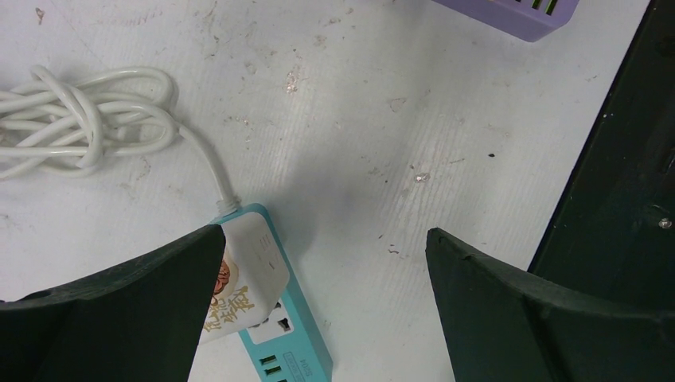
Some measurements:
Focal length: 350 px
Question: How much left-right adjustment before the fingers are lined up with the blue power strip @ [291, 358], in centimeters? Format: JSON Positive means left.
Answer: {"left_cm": 2.8}

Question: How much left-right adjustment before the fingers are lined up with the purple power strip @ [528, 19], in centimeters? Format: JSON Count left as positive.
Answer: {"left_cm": -12.6}

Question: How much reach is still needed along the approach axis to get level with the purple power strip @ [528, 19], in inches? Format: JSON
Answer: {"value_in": 5.7}

